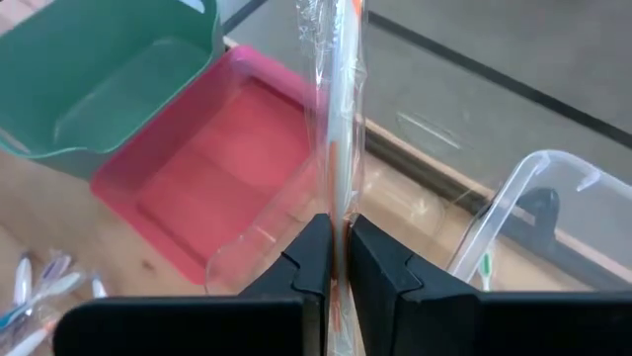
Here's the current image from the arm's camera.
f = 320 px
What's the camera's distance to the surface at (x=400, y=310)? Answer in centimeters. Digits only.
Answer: 6.1
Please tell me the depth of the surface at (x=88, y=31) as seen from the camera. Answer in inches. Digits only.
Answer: 16.9
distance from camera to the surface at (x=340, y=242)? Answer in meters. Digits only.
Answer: 0.103
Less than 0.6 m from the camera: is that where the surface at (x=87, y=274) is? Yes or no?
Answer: yes
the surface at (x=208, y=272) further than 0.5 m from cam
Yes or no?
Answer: no
